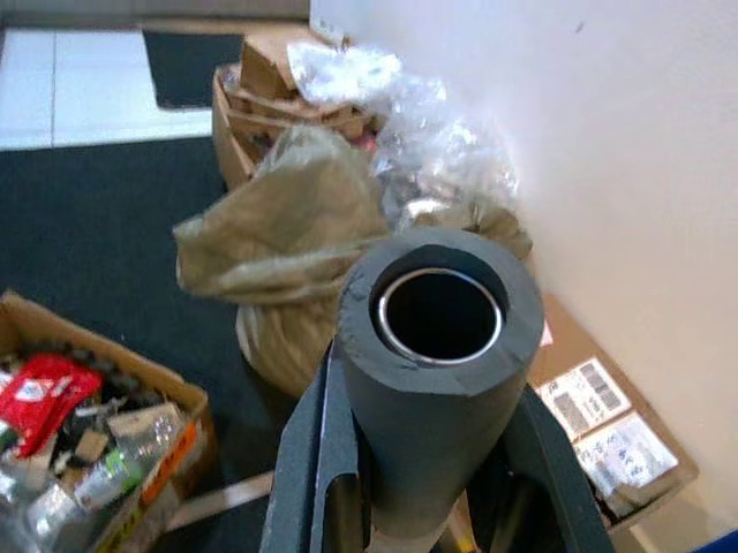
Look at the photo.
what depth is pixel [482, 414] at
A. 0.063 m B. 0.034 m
A. 0.063 m
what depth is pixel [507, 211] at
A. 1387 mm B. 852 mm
B. 852 mm
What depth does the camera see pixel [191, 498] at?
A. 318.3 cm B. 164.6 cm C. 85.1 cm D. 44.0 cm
C. 85.1 cm
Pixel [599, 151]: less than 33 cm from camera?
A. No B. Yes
A. No
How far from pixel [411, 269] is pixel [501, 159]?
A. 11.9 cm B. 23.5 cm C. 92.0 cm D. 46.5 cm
C. 92.0 cm
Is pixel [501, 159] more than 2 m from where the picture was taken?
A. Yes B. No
B. No
